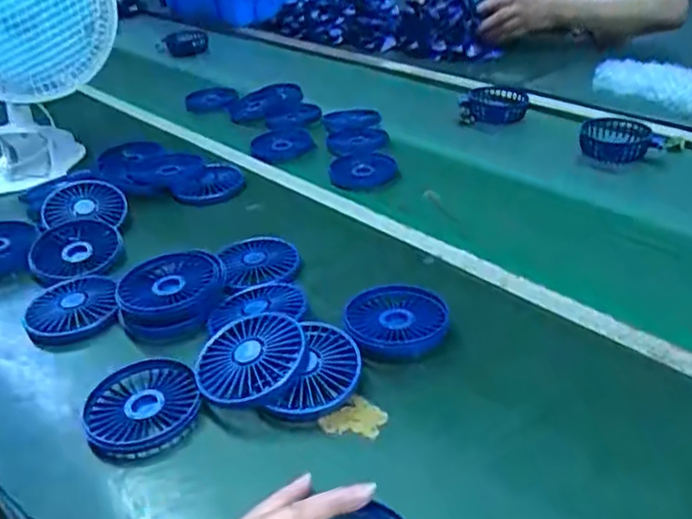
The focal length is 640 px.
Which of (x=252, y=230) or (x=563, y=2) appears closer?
(x=252, y=230)

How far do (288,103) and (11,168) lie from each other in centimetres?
44.1

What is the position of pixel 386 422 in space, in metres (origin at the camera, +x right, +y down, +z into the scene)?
(0.030, 0.120, 0.468)

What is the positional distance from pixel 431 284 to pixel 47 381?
1.117 ft

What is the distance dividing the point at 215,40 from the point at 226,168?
2.176ft

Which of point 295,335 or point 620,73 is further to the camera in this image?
point 620,73

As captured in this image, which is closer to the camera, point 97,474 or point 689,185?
point 97,474

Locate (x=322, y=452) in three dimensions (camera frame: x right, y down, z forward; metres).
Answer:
(-0.016, 0.133, 0.439)

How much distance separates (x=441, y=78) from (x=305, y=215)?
0.556 meters

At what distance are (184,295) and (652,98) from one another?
31.78 inches

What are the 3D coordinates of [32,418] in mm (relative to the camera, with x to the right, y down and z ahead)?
(-245, 125, 513)

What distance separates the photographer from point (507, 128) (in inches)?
36.91

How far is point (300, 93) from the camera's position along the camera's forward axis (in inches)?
43.91

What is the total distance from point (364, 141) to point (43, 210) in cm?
41.9

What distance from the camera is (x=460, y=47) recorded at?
4.197 feet

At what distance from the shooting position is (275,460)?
0.437 m

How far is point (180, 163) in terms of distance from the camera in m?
0.799

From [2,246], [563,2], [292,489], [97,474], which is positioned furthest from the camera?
[563,2]

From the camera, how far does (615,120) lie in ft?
2.763

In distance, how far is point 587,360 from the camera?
1.645 feet

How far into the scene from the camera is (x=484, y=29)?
1.244m

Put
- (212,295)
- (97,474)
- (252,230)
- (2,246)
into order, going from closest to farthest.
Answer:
1. (97,474)
2. (212,295)
3. (2,246)
4. (252,230)

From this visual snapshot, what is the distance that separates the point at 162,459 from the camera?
1.494 feet
